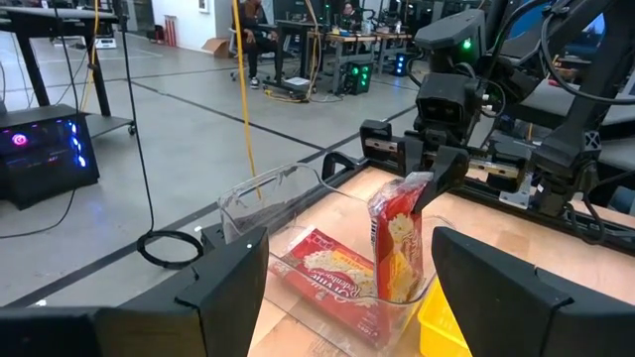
Q: So if I just push forward from here, do I pass within 5 cm of the red popcorn packet at (x=395, y=229)?
A: no
Q: How much farther forward along the gripper's axis is the red popcorn packet at (x=395, y=229) than the fingertips? Give it in cm.
A: 17.2 cm
